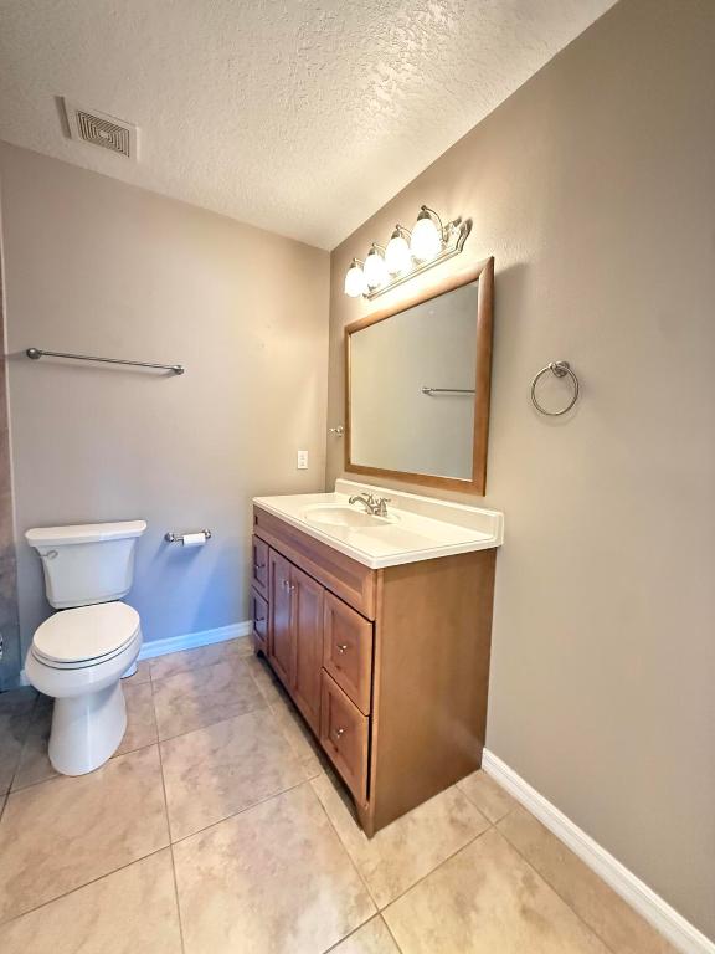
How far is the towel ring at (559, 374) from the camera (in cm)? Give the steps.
Edges: (554, 361), (554, 418)
Physical size: about 17.4 cm
Size in the image = 418 - 361 = 57 px
Focal length: about 390 px
Depth = focal length * physical size / size in the image = 390 * 17.4 / 57 = 119.1 cm
